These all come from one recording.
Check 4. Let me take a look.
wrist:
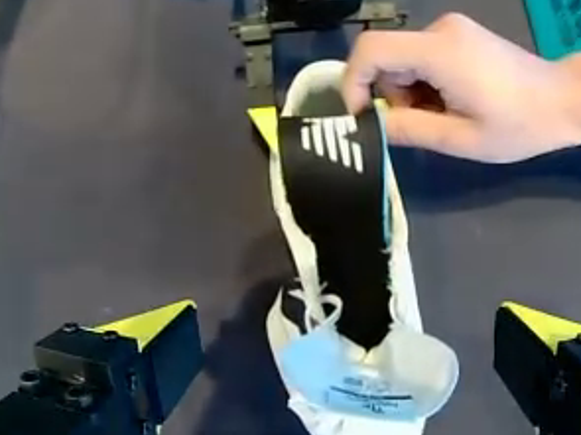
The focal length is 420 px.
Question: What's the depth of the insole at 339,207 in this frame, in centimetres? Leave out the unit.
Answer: 22.3

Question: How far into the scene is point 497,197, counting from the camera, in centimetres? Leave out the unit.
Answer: 33.7

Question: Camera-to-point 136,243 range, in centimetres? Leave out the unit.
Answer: 33.3

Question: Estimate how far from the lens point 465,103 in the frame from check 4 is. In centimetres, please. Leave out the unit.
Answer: 20.2

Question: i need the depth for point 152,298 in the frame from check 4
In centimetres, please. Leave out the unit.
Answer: 32.7

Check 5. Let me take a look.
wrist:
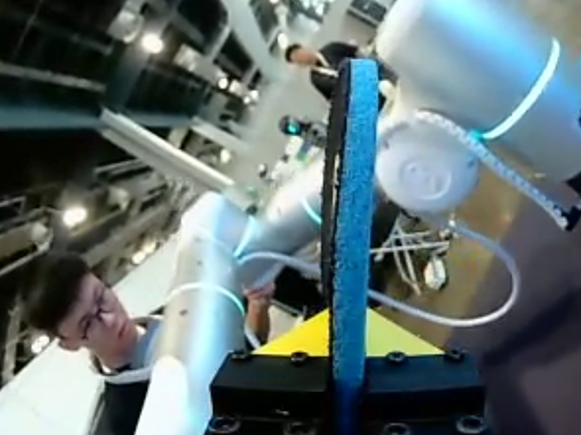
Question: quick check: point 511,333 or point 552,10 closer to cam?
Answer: point 511,333

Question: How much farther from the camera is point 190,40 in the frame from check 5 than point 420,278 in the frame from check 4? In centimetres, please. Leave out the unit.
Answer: 687.2

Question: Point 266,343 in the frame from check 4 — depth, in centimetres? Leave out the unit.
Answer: 32.2

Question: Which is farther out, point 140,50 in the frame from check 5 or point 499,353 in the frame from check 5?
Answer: point 140,50 in the frame from check 5

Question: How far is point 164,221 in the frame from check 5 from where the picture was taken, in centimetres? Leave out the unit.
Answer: 776.6

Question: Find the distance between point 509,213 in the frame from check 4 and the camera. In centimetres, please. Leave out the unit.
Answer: 33.5

